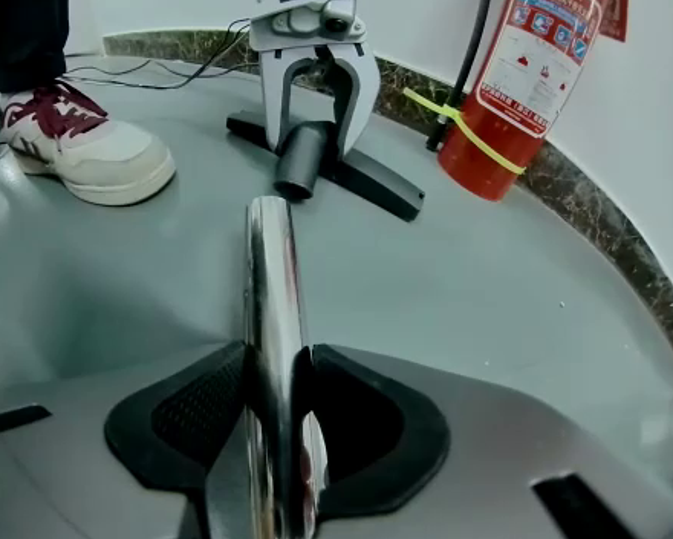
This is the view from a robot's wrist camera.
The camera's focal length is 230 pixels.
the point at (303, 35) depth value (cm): 14
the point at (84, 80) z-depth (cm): 27
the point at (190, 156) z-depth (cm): 22
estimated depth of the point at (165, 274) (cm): 15
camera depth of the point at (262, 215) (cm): 13
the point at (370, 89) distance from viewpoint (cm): 18
